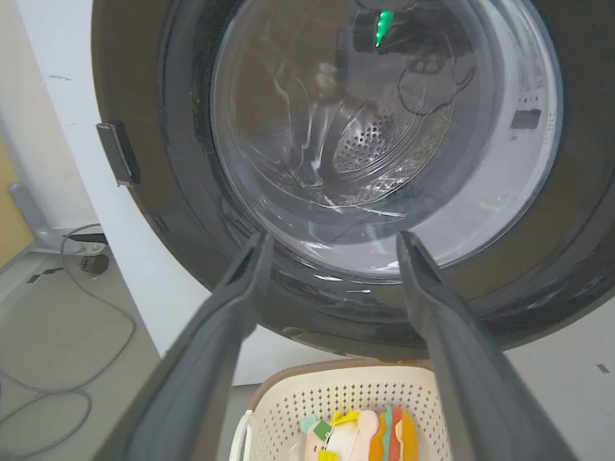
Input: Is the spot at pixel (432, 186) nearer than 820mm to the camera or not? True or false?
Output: True
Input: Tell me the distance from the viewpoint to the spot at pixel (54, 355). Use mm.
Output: About 709mm
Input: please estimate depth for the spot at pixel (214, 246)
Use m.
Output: About 0.363m
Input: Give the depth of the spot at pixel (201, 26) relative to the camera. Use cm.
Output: About 27.9cm
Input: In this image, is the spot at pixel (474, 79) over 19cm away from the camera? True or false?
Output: True
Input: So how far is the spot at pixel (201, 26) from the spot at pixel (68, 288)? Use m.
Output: About 0.888m
